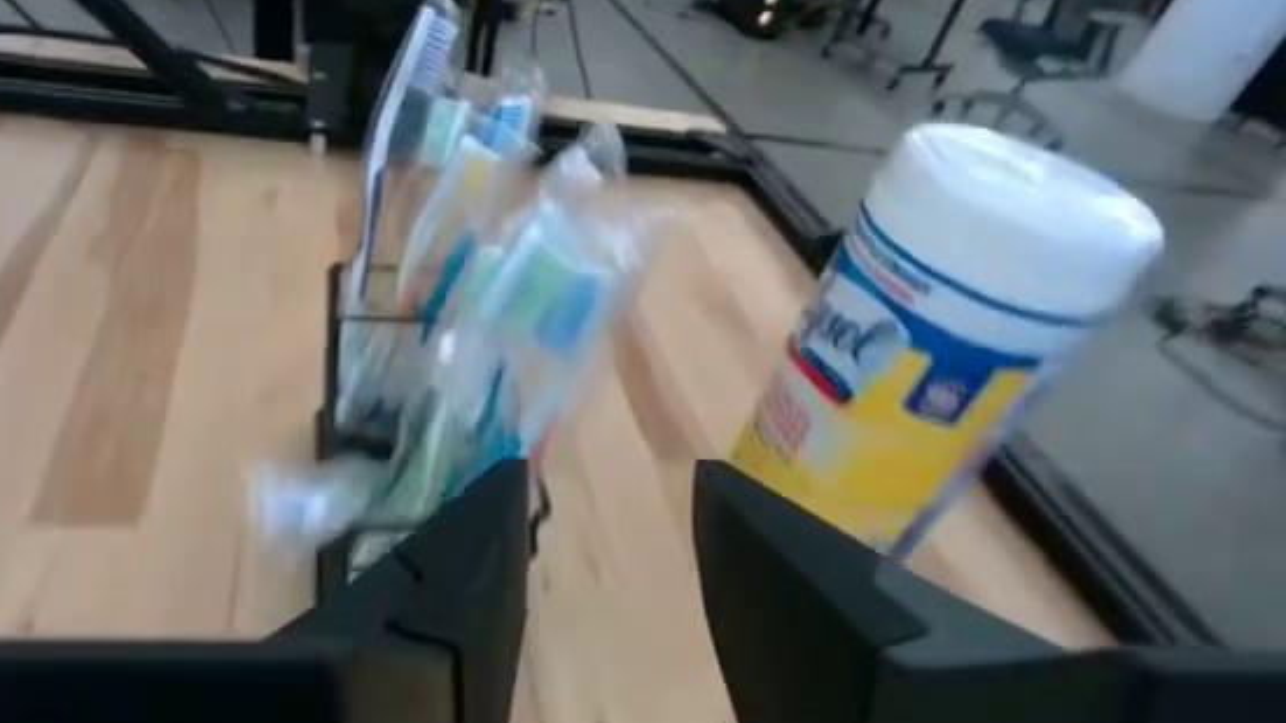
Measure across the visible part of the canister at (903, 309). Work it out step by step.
Physical size ≈ 9.9 cm
Edge pixels: (829, 260), (1033, 395)
Size in pixels = sqrt((1033 - 829)^2 + (395 - 260)^2) = 245 px
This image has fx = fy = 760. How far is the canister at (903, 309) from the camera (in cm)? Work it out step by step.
Depth = focal length * physical size / size in pixels = 760 * 9.9 / 245 = 30.7 cm
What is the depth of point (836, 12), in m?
4.84
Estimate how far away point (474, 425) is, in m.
0.23
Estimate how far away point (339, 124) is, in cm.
64.1
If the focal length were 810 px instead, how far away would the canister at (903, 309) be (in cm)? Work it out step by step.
Depth = focal length * physical size / size in pixels = 810 * 9.9 / 245 = 32.7 cm
